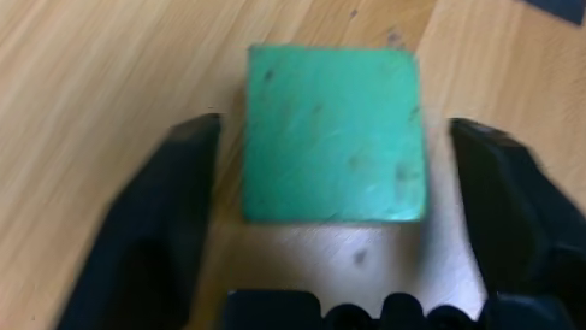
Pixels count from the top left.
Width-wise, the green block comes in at 39 mm.
